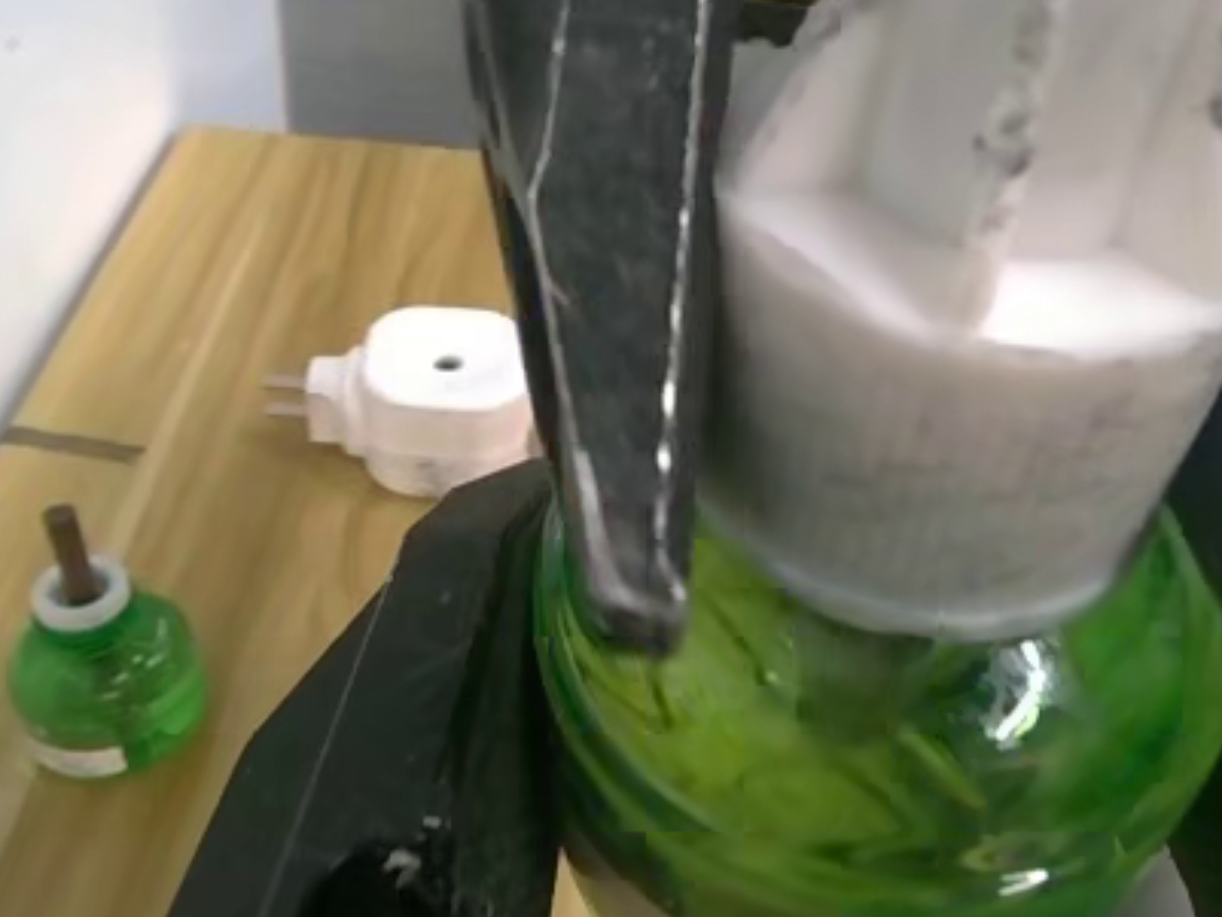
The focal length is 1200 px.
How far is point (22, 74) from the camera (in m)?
0.410
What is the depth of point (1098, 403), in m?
0.054
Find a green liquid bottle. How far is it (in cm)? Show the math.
Location: (848, 836)
Edges: (560, 793), (1200, 787)
Span in pixels = sqrt((1200 - 560)^2 + (793 - 787)^2) = 640 px
Physical span: about 3.5 cm
Distance from the camera = focal length * physical span / span in pixels = 1200 * 3.5 / 640 = 6.6 cm
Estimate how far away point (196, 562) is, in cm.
36.1
